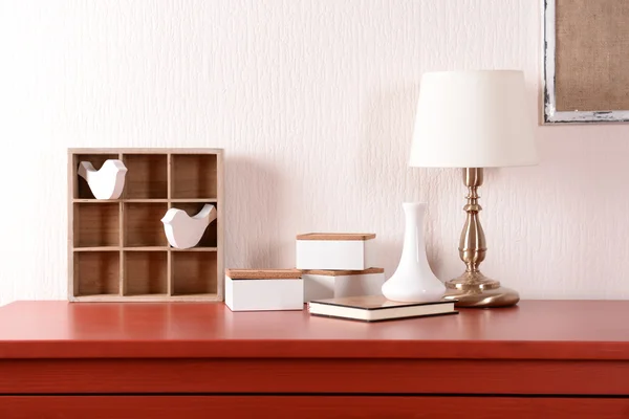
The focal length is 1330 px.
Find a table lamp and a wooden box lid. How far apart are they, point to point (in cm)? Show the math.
Table lamp: pixel (473, 146), depth: about 219.9 cm
Wooden box lid: pixel (343, 272), depth: about 225.6 cm
Difference across the image: about 30.2 cm
Depth difference = 225.6 - 219.9 = 5.7 cm
Distance = sqrt(difference across the image^2 + depth difference^2) = sqrt(30.2^2 + 5.7^2) = 30.7 cm
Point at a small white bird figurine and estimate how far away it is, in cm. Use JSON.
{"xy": [187, 226], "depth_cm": 228.3}
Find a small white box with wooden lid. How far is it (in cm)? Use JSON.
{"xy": [342, 283], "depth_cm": 225.3}
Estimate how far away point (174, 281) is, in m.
2.357
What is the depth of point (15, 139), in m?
2.382
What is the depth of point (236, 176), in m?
2.389
